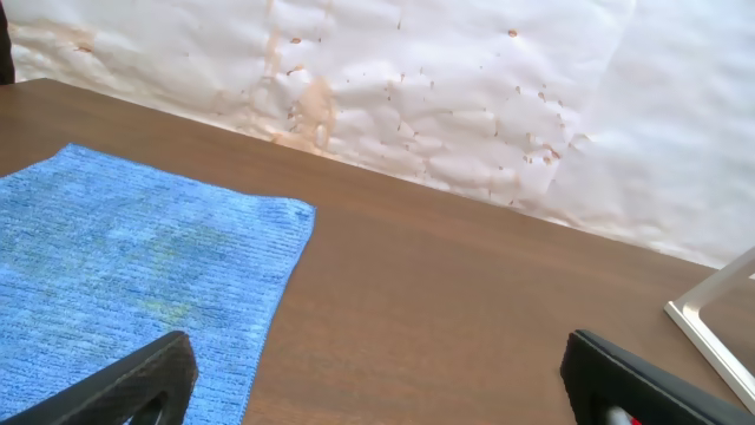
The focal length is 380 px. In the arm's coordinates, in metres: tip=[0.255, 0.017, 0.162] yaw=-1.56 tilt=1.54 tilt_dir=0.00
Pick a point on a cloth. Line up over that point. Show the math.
Cloth: at (145, 253)
Going straight down, the gripper lands: below the image
Error right in the image ≈ -0.169 m
Error up in the image ≈ 0.194 m
Image right, in the arm's axes = (cos(yaw), sin(yaw)) = (cos(-1.56), sin(-1.56)) = (0.011, -1.000)
Image up, in the arm's axes = (-sin(yaw), cos(yaw)) = (1.000, 0.011)
Move = error right × image right + error up × image up = -0.169 × (0.011, -1.000) + 0.194 × (1.000, 0.011) = (0.192, 0.171) m
New position = tip + move = (0.255, 0.017) + (0.192, 0.171) = (0.447, 0.188) m
Length of the move = √(0.192² + 0.171²) = 0.257 m
Lined up before the move (within 0.02 m)? 0.257 ≥ 0.02, so no
